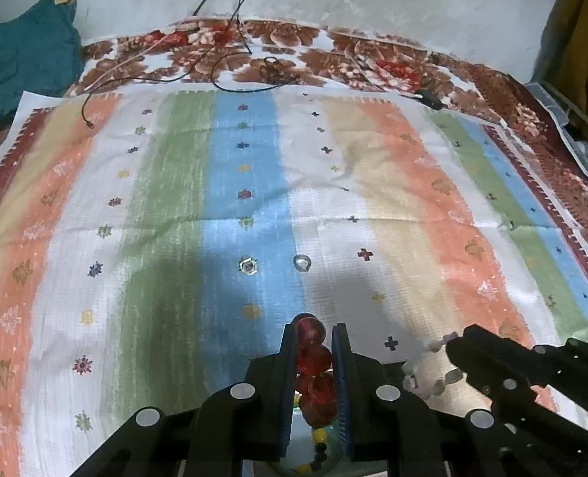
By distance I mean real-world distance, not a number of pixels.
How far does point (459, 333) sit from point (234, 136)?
1.483ft

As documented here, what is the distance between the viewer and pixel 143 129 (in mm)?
484

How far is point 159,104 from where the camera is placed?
541 millimetres

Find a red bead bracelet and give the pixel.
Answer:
(315,365)

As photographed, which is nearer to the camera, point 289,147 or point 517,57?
point 289,147

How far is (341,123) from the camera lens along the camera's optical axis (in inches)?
22.52

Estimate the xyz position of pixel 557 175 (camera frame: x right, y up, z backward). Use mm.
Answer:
(798, 213, -670)

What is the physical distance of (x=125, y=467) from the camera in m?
0.046

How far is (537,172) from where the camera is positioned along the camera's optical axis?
65.6cm

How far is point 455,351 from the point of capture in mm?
145

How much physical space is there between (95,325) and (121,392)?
81 millimetres

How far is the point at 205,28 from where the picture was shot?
2.429 ft

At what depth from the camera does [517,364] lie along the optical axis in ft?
0.374

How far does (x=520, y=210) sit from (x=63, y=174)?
2.821ft

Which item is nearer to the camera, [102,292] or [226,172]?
[102,292]

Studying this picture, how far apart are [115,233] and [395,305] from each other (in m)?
0.355

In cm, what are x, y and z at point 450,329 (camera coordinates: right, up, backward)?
(18.7, -10.8, -32.3)

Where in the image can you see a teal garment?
[24, 61]

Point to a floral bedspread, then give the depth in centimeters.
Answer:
(309, 51), 75.5 centimeters

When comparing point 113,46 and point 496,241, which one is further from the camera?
point 113,46

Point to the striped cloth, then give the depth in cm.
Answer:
[159,230], 35.8 cm
